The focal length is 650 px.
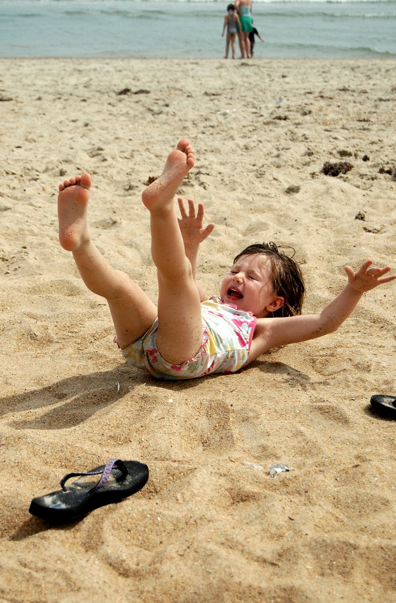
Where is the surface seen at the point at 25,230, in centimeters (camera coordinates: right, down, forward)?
(-128, -53, 484)

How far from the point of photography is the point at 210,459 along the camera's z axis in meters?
2.45

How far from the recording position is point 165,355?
2.94 m

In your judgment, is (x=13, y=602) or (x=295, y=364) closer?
(x=13, y=602)

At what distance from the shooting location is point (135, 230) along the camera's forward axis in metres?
4.95

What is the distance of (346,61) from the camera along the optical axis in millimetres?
12811

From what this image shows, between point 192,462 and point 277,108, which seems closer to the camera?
point 192,462

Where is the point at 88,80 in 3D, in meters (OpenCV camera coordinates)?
(-1.67, -3.38, 9.99)

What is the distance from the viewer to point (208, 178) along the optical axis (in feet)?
19.6

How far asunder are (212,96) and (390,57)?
6603mm

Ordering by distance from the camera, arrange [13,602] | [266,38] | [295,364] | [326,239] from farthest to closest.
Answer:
[266,38], [326,239], [295,364], [13,602]

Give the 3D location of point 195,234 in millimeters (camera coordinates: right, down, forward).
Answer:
(-14, -363, 3547)

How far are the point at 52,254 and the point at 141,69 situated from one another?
25.5 ft

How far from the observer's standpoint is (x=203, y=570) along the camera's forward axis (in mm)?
1902

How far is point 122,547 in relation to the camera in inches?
78.6

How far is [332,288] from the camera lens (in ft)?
13.7

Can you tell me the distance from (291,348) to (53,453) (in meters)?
1.59

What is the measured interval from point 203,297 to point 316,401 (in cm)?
103

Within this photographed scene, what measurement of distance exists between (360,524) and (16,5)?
22244mm

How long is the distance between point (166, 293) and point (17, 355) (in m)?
1.02

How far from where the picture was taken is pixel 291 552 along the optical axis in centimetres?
198

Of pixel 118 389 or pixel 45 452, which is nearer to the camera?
pixel 45 452

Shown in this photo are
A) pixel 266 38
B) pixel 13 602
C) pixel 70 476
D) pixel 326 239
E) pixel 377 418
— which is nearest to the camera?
pixel 13 602
